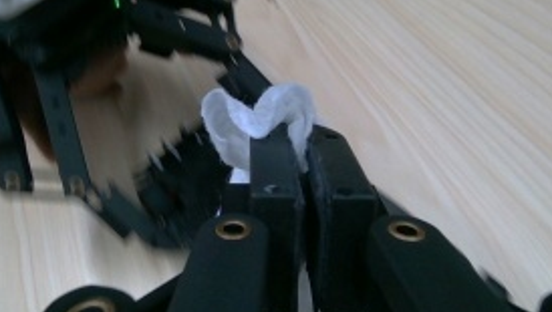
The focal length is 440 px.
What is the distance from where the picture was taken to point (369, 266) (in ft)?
0.235

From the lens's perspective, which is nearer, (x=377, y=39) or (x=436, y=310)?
(x=436, y=310)

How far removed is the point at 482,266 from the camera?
0.590 feet

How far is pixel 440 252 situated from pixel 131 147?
193 millimetres

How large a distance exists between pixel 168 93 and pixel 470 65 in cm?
17.0

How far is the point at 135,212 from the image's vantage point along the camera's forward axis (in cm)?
16.8

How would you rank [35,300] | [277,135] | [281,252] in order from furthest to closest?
[35,300] → [277,135] → [281,252]

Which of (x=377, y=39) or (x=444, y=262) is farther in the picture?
(x=377, y=39)

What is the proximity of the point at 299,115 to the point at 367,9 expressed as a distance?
0.199 metres

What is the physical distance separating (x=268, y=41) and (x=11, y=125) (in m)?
0.160

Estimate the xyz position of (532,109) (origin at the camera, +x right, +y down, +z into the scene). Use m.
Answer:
(0.127, -0.023, 0.223)

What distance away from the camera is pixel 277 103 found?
106 mm

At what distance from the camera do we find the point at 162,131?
0.233 metres

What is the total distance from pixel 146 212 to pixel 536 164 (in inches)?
6.85

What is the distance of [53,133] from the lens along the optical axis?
0.512 feet

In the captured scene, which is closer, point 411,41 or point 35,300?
point 35,300

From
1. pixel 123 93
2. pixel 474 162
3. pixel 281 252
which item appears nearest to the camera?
pixel 281 252

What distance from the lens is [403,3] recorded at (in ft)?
0.919

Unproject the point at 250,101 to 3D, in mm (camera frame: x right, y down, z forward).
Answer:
(-11, -25, 195)

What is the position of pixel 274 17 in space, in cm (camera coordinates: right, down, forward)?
(-0.1, -9.2, 28.4)

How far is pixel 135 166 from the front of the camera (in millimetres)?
222

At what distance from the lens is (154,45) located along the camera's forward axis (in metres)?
0.183
